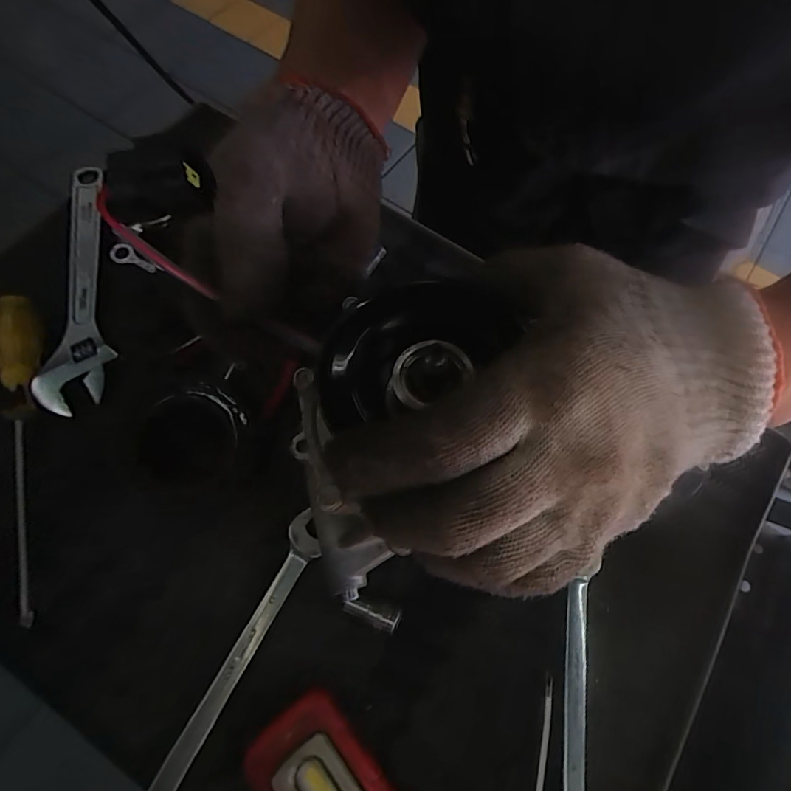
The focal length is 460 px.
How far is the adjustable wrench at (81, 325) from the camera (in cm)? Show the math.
Edges: (100, 170), (50, 413)
Real span parallel to the image plane ≈ 21.2 cm
Span in the image = sqrt((100 - 50)^2 + (413 - 170)^2) = 248 px
Depth = focal length * real span / span in the image = 460 * 21.2 / 248 = 39.3 cm
